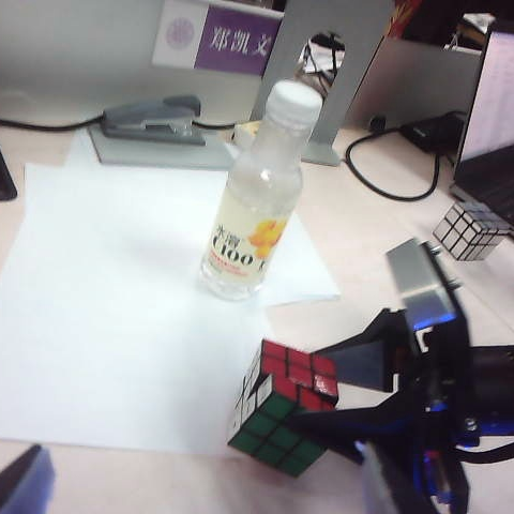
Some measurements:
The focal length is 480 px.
Which way would a fan aimed from the laptop at the bottle at pixel column 261, row 192 push the air, left or right as seen by the camera?
Left
Where should a text box go to avoid covering the stapler, left or right?
Right
In which direction, rightward or leftward from the camera, would a sideways sweep of the stapler bring it into contact with the laptop?
Rightward
